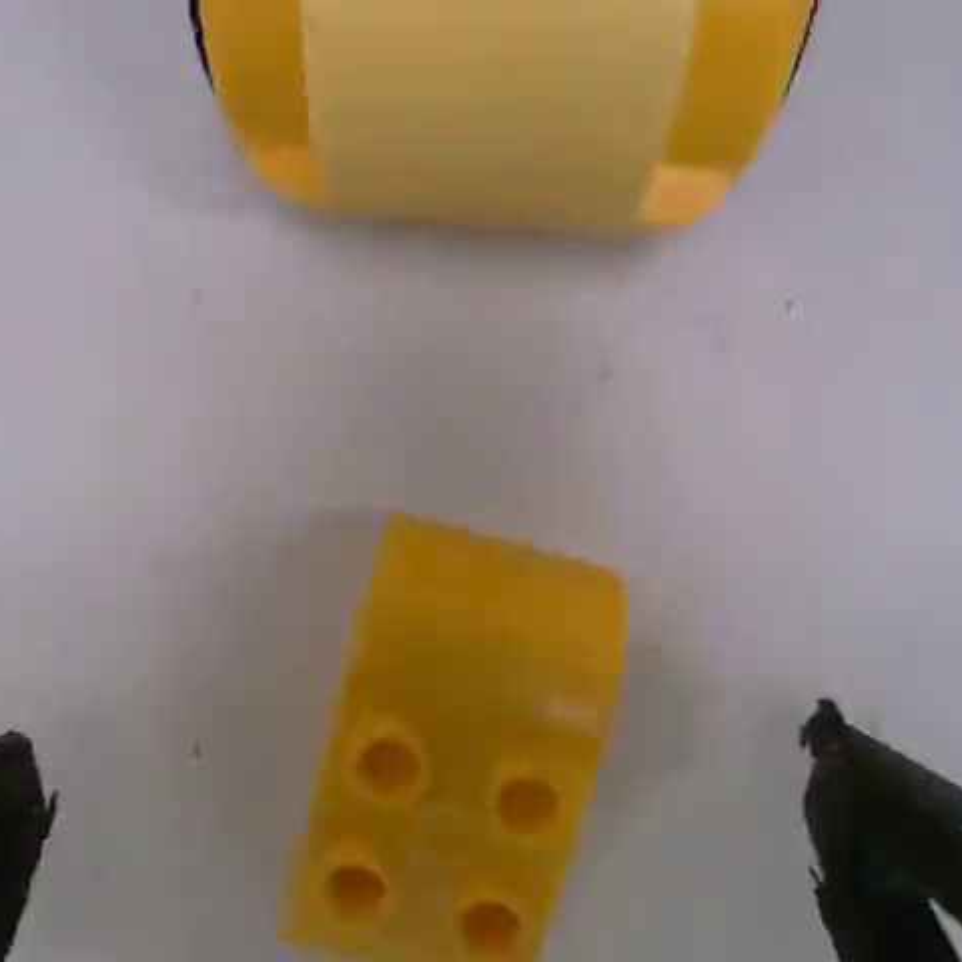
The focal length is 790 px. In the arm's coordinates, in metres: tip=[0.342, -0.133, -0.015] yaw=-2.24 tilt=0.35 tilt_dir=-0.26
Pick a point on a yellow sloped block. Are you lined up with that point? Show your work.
Yellow sloped block: at (465, 742)
Where the gripper would land: (426, 772)
Offset right in the image ≈ 0.005 m
Offset up in the image ≈ 0.009 m
Image right, in the arm's axes = (cos(yaw), sin(yaw)) = (cos(-2.24), sin(-2.24)) = (-0.620, -0.784)
Image up, in the arm's axes = (-sin(yaw), cos(yaw)) = (0.784, -0.620)
Move = offset right × image right + offset up × image up = 0.005 × (-0.620, -0.784) + 0.009 × (0.784, -0.620) = (0.004, -0.009) m
New position = tip + move = (0.342, -0.133) + (0.004, -0.009) = (0.346, -0.142) m
Distance to move = √(0.004² + (-0.009)²) = 0.010 m
Lined up (within 0.02 m)? 0.010 < 0.02, so yes
